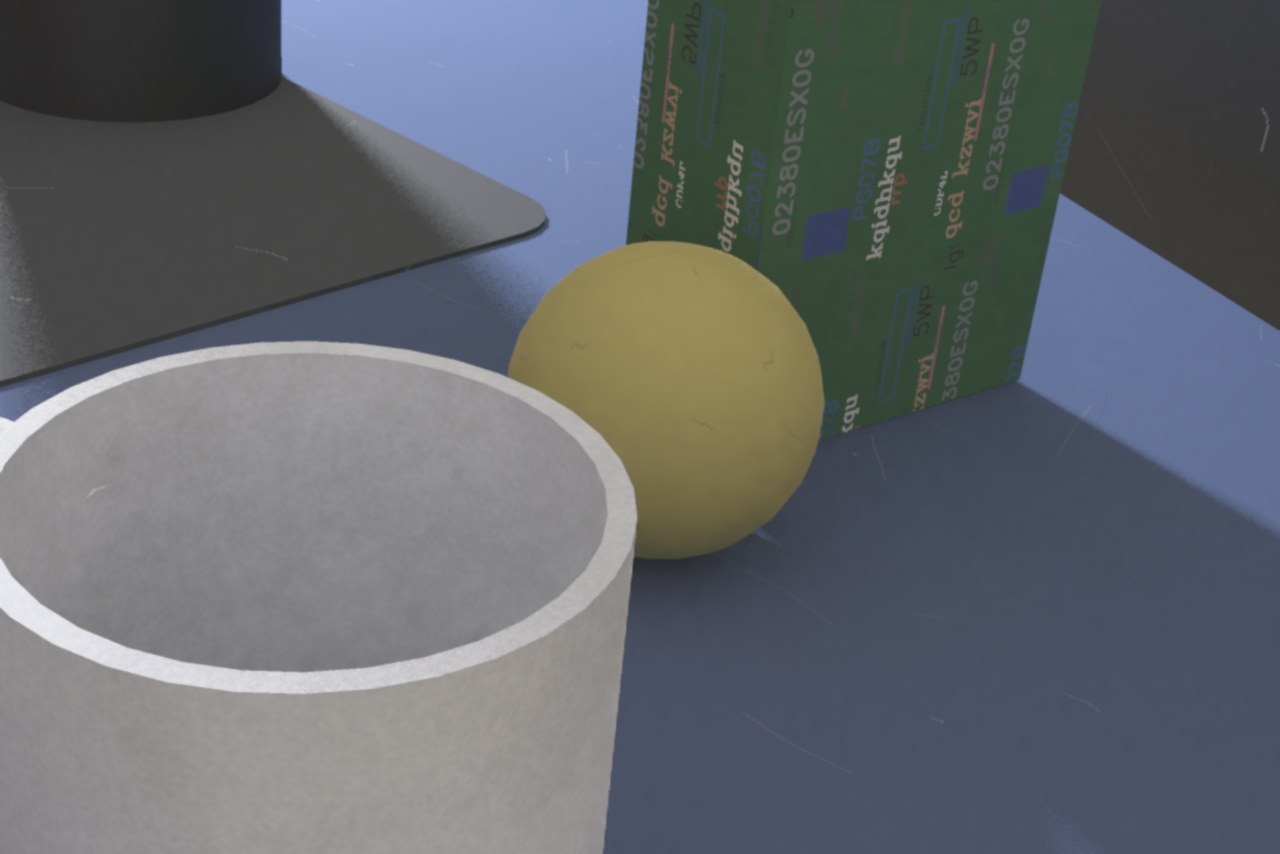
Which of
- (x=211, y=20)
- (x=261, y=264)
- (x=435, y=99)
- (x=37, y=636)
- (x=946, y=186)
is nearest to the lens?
(x=37, y=636)

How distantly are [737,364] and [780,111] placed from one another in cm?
5.4

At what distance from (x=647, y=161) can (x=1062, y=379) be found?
11.5 centimetres

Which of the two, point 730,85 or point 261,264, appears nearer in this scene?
point 730,85

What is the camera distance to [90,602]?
20.5cm

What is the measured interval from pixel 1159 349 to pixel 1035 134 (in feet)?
0.273

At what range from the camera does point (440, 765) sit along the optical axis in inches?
6.36

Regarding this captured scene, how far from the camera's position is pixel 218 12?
1.613ft

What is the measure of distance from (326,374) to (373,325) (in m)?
0.193

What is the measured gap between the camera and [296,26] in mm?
588

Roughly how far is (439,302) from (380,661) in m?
0.194

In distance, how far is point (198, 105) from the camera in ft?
1.639

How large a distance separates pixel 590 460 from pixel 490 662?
38mm

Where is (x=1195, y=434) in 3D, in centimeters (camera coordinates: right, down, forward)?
(12.1, 0.2, 38.9)

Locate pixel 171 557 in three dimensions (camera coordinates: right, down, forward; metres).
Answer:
(-0.056, 0.016, 0.213)

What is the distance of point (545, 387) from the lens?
300mm

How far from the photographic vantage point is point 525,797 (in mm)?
171

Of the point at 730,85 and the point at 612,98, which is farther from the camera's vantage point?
the point at 612,98

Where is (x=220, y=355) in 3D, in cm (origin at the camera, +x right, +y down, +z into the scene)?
(-4.8, -0.8, 20.5)

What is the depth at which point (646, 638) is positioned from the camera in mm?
305

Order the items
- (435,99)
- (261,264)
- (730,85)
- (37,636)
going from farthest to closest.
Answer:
(435,99) → (261,264) → (730,85) → (37,636)

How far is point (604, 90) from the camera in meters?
0.558

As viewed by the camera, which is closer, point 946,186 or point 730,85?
point 730,85
